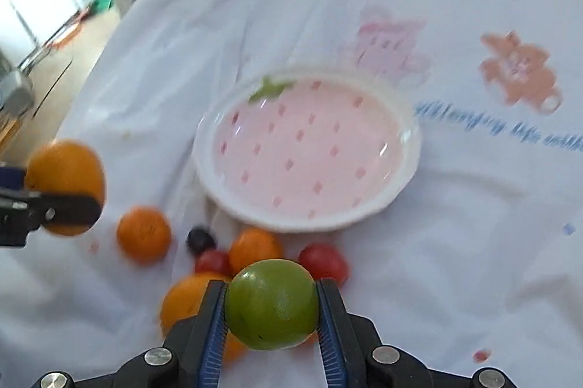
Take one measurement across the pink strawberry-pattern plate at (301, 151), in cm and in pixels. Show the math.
Real size ≈ 19.3 cm
Edge pixels: (193, 153), (420, 147)
Size in pixels = √((420 - 193)² + (153 - 147)²) = 227 px
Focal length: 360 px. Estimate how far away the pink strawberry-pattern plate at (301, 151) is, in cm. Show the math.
Distance from the camera = focal length × real size / size in pixels = 360 × 19.3 / 227 = 30.6 cm
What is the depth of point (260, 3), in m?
0.462
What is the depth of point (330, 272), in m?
0.231
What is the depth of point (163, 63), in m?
0.414
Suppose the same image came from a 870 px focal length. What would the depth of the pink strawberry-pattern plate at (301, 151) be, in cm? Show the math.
Distance from the camera = focal length × real size / size in pixels = 870 × 19.3 / 227 = 74.0 cm
